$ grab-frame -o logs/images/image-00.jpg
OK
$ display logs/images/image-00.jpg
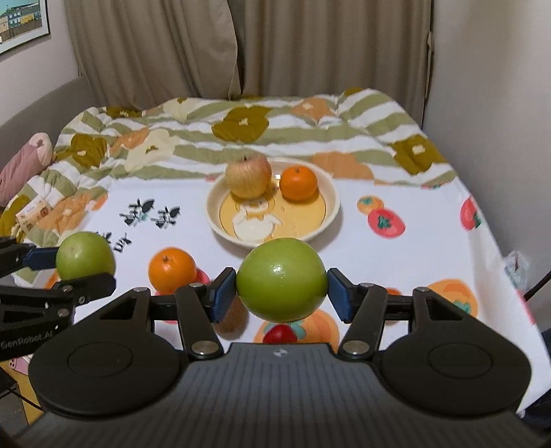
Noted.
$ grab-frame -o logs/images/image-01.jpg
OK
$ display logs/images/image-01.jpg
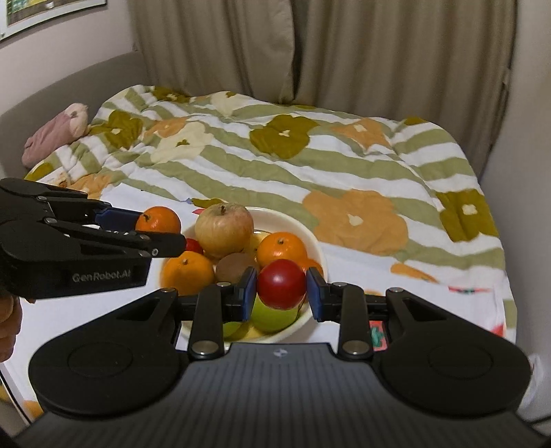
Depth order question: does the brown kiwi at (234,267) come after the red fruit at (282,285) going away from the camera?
Yes
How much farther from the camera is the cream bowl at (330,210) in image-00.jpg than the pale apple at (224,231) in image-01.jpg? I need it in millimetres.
71 mm
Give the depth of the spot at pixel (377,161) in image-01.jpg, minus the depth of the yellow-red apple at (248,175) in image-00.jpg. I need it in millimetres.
380 mm
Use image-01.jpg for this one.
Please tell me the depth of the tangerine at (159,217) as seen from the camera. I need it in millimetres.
185 mm
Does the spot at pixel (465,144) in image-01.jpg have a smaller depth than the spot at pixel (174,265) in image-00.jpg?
No
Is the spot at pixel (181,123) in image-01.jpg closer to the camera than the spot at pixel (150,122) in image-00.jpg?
Yes
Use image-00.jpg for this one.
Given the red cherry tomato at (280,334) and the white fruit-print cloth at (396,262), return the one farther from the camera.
The white fruit-print cloth
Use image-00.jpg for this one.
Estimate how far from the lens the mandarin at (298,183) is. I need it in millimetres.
382 mm
